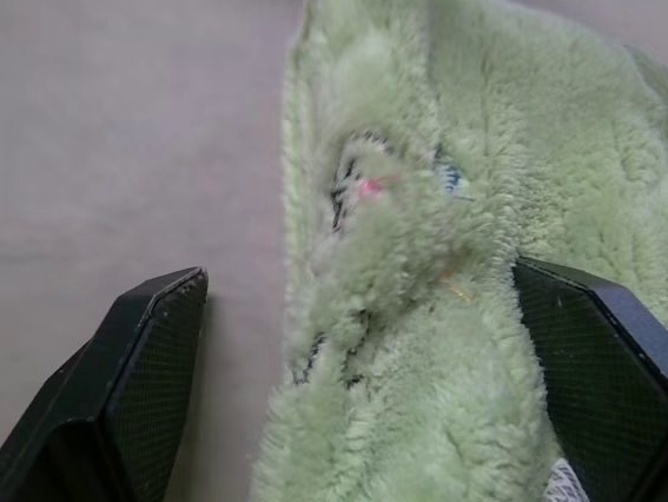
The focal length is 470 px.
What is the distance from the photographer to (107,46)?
111mm

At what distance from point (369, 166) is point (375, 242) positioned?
0.046ft

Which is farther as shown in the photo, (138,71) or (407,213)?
(138,71)

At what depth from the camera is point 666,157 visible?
4.89 inches

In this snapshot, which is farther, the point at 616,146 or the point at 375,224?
the point at 616,146

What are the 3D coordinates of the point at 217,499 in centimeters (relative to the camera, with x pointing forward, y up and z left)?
(8.2, -4.4, 2.1)

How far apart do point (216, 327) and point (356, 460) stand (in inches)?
1.54

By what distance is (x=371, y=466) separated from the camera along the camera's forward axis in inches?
2.90

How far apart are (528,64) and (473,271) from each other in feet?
0.199

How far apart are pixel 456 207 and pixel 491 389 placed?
1.30 inches

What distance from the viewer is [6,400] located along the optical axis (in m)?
0.076

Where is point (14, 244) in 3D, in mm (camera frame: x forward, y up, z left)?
(88, 1, 62)

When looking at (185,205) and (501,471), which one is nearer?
(501,471)

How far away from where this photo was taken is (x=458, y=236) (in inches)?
3.47

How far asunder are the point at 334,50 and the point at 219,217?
0.140ft

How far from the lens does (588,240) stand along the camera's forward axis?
10.6cm

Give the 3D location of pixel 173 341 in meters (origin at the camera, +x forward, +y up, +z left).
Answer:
(0.077, -0.015, 0.027)

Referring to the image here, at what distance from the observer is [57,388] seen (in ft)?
0.196

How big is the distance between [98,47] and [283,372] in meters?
0.089

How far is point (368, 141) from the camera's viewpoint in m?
0.084

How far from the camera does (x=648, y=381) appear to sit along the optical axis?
6.3cm
